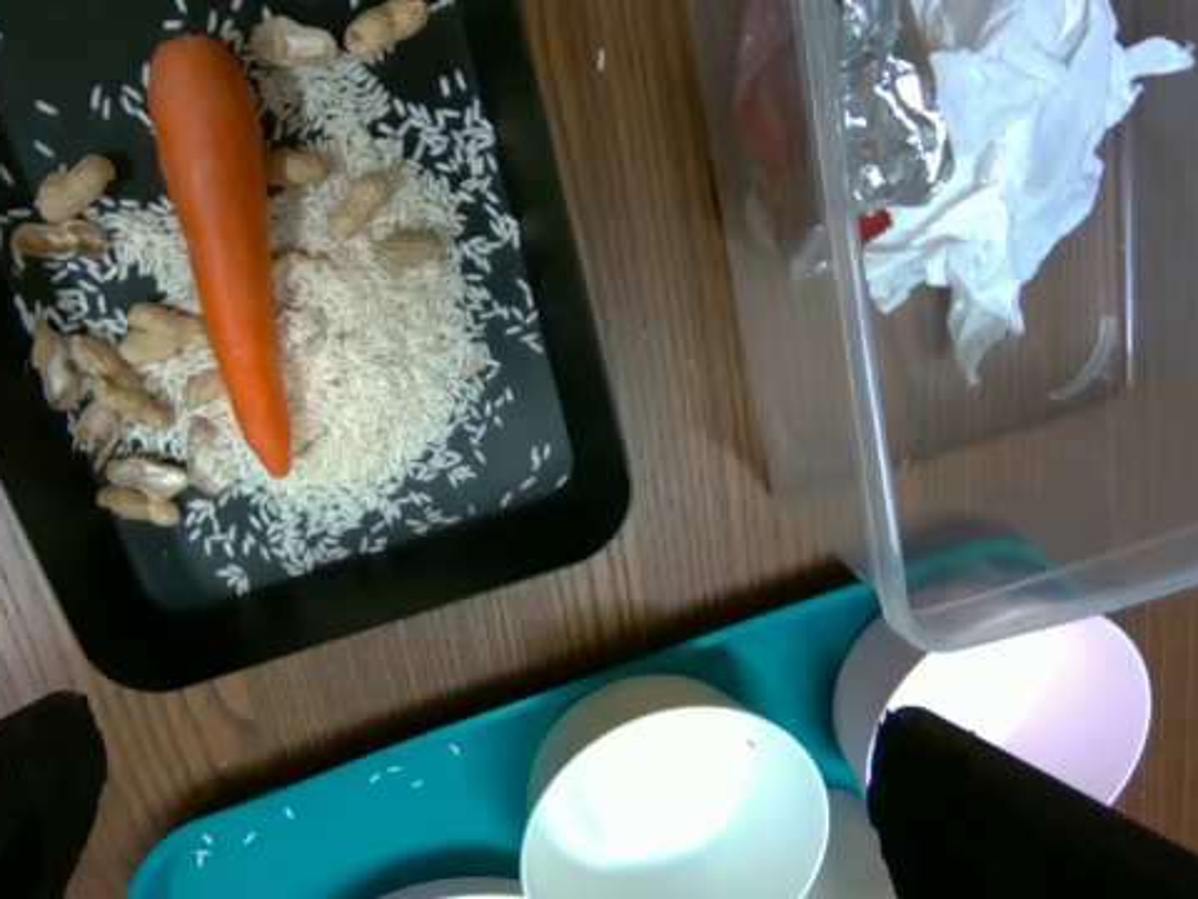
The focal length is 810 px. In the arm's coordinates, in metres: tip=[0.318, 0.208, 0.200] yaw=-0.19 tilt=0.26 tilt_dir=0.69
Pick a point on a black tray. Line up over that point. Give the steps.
Black tray: pixel (168, 633)
Spot straight below the gripper: (395, 407)
Offset right in the picture ≈ -0.082 m
Offset up in the picture ≈ -0.080 m
Picture right, in the arm's axes = (cos(yaw), sin(yaw)) = (cos(-0.19), sin(-0.19)) = (0.982, -0.189)
Picture up, in the arm's axes = (-sin(yaw), cos(yaw)) = (0.189, 0.982)
Move = offset right × picture right + offset up × picture up = -0.082 × (0.982, -0.189) + (-0.080) × (0.189, 0.982) = (-0.096, -0.063) m
New position = tip + move = (0.318, 0.208) + (-0.096, -0.063) = (0.222, 0.145) m
Length of the move = √((-0.096)² + (-0.063)²) = 0.115 m
Already lined up (within 0.02 m)? 0.115 ≥ 0.02, so no
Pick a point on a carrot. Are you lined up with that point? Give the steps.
Carrot: pixel (200, 98)
Spot straight below the gripper: (395, 407)
Offset right in the picture ≈ -0.054 m
Offset up in the picture ≈ 0.096 m
Picture right, in the arm's axes = (cos(yaw), sin(yaw)) = (cos(-0.19), sin(-0.19)) = (0.982, -0.189)
Picture up, in the arm's axes = (-sin(yaw), cos(yaw)) = (0.189, 0.982)
Move = offset right × picture right + offset up × picture up = -0.054 × (0.982, -0.189) + 0.096 × (0.189, 0.982) = (-0.035, 0.104) m
New position = tip + move = (0.318, 0.208) + (-0.035, 0.104) = (0.283, 0.312) m
Length of the move = √((-0.035)² + 0.104²) = 0.110 m
Lined up (within 0.02 m)? 0.110 ≥ 0.02, so no
